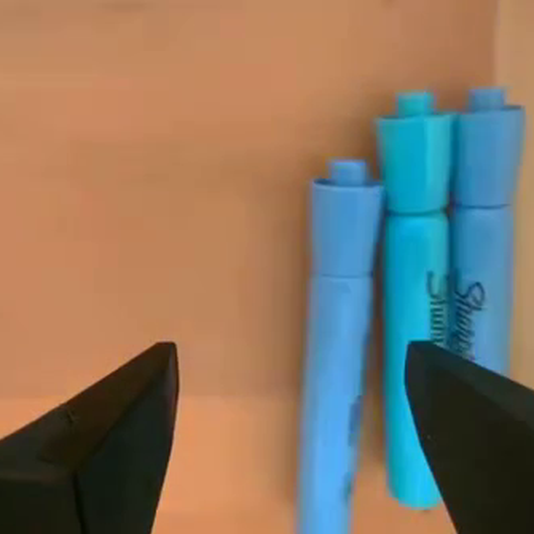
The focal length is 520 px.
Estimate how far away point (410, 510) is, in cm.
18.6
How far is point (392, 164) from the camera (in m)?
0.13
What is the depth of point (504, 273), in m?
0.14
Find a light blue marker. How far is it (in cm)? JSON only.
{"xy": [346, 195], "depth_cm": 12.6}
